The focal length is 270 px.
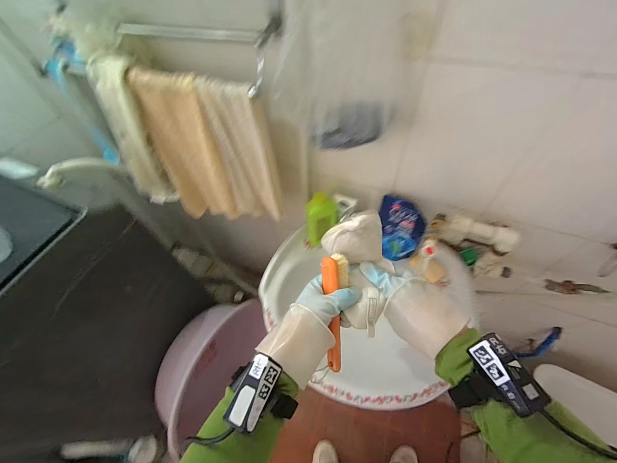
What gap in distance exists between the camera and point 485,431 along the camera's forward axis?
29.5 cm

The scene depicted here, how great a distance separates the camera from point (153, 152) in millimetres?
619

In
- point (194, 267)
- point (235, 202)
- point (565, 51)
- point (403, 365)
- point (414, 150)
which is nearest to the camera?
point (565, 51)

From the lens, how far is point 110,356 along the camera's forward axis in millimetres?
915

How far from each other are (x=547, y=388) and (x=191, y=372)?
1.172 meters

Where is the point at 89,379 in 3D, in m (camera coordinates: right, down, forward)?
(-0.715, 0.481, 0.879)

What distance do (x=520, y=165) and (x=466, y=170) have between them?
0.084 meters

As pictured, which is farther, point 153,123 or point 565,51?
point 153,123

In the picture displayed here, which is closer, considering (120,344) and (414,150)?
(414,150)

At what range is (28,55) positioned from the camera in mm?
763

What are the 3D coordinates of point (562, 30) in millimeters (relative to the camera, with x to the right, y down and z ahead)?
(302, -239, 321)

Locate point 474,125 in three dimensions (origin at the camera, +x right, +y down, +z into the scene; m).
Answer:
(0.282, -0.179, 0.457)

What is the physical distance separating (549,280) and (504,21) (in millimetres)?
551

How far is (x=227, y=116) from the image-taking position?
0.490 meters

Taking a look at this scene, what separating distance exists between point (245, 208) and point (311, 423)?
3.126ft

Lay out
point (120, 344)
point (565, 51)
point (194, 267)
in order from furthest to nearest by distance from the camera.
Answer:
point (194, 267), point (120, 344), point (565, 51)

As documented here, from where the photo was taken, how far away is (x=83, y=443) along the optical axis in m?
0.906

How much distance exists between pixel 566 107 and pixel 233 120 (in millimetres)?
521

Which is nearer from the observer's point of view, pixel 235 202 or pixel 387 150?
pixel 387 150

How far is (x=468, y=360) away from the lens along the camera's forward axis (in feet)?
1.005

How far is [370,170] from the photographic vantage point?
62.6 centimetres

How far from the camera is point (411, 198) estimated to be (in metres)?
0.643

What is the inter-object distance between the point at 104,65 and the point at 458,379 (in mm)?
788
